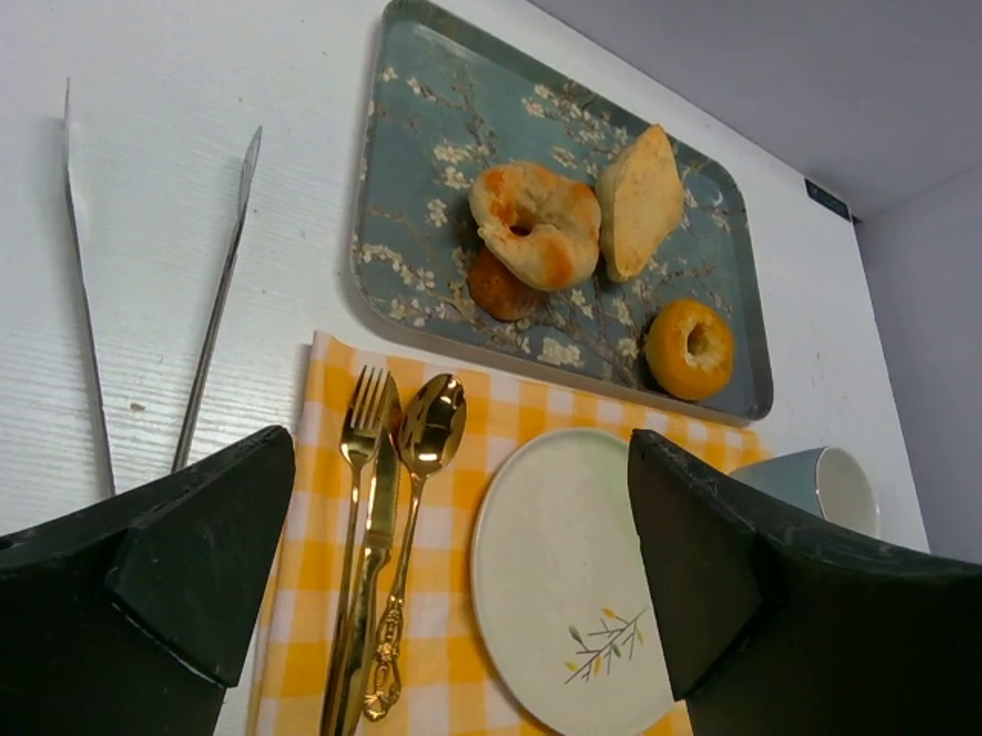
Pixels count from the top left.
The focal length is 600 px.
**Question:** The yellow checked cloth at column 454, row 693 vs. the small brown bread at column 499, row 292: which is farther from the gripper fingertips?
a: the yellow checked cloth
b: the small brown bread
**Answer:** b

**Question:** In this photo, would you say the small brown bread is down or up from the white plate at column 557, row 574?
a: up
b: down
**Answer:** a

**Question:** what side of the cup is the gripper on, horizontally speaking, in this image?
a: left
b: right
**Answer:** a

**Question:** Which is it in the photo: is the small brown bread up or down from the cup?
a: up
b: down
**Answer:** a

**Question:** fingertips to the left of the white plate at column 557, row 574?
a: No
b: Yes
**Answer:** b

